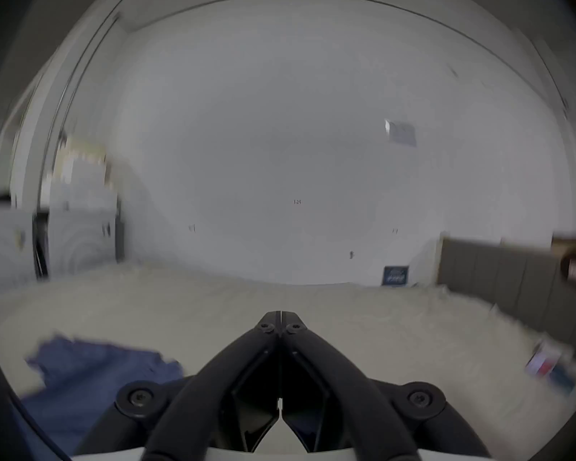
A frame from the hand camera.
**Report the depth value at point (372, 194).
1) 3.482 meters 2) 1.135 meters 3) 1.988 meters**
2

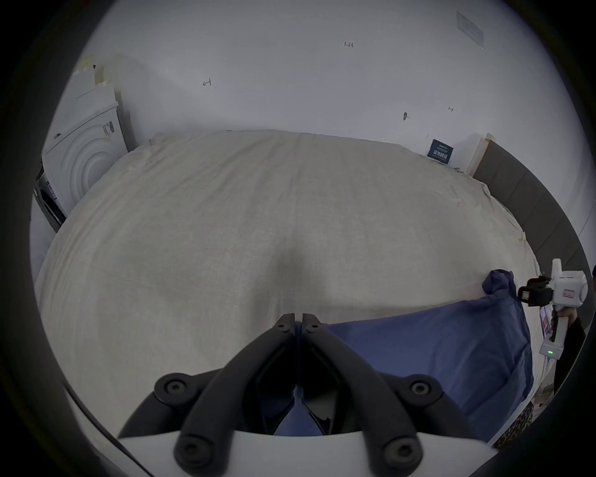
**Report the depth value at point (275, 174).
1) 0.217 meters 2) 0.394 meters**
2

